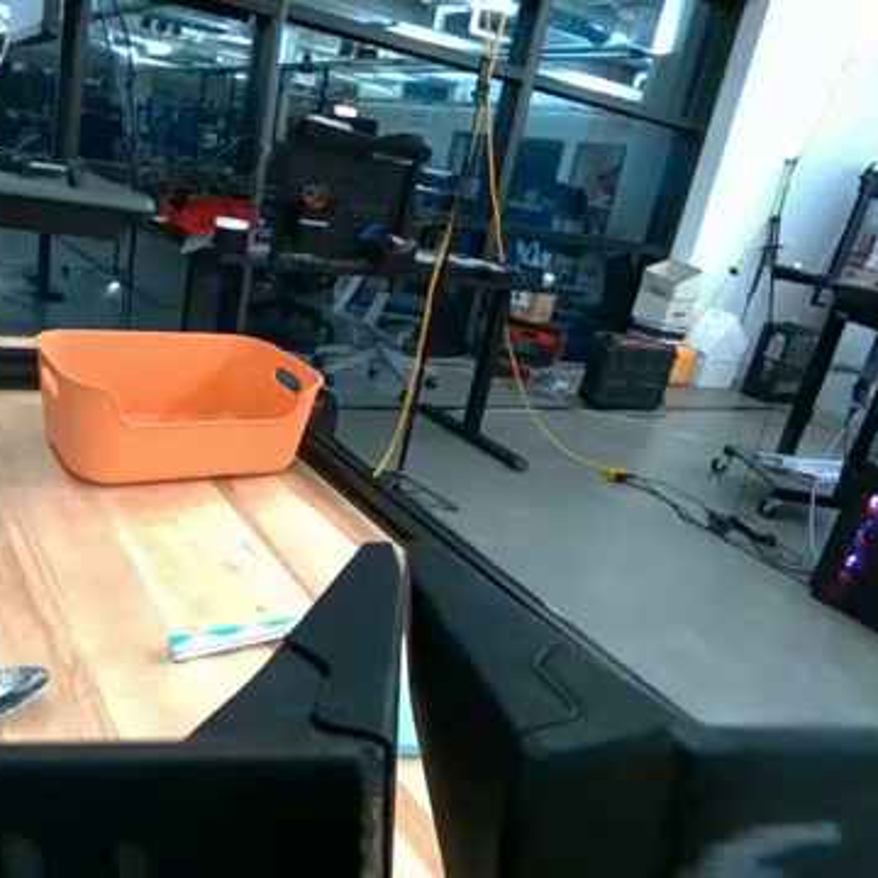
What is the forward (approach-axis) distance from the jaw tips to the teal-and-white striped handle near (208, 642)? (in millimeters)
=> To be level with the teal-and-white striped handle near (208, 642), the gripper must still advance 241 mm.
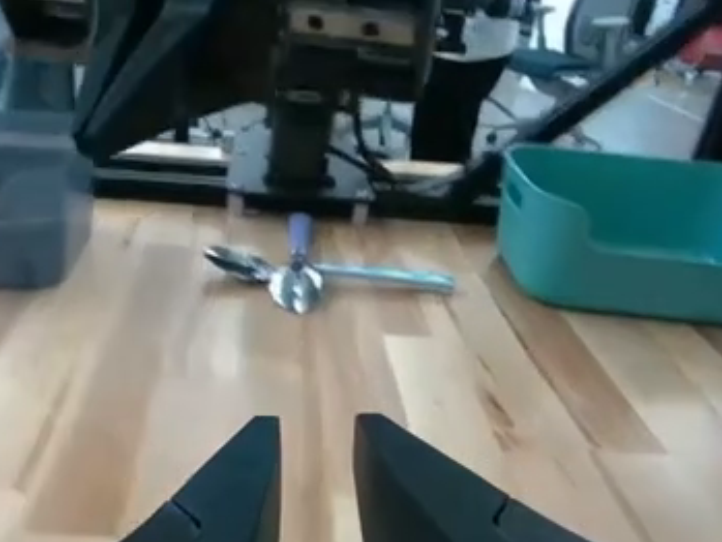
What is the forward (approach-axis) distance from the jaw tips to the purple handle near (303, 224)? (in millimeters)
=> To be level with the purple handle near (303, 224), the gripper must still advance 445 mm.
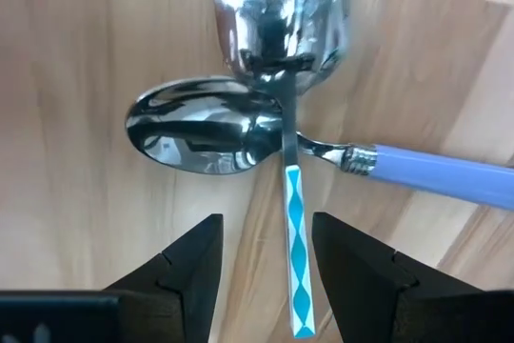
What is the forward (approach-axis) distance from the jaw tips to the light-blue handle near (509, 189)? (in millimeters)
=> To be level with the light-blue handle near (509, 189), the gripper must still advance 12 mm.
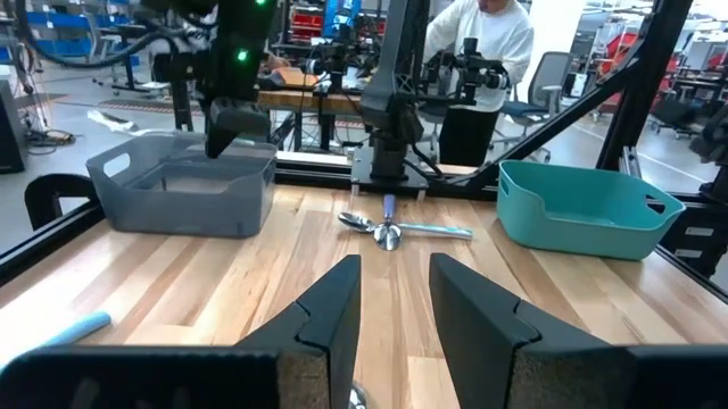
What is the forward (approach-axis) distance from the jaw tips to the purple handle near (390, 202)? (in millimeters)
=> To be level with the purple handle near (390, 202), the gripper must still advance 430 mm.
